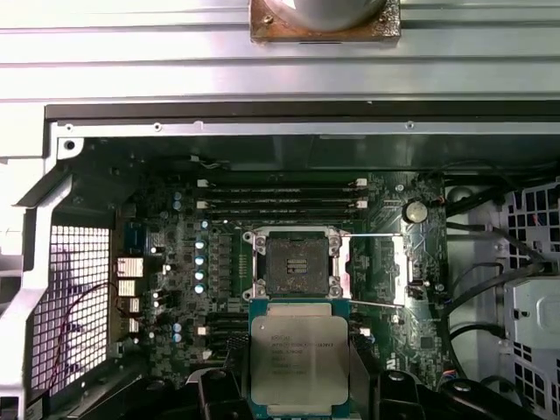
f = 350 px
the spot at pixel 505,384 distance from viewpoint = 33.0 cm.
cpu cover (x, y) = 379,269
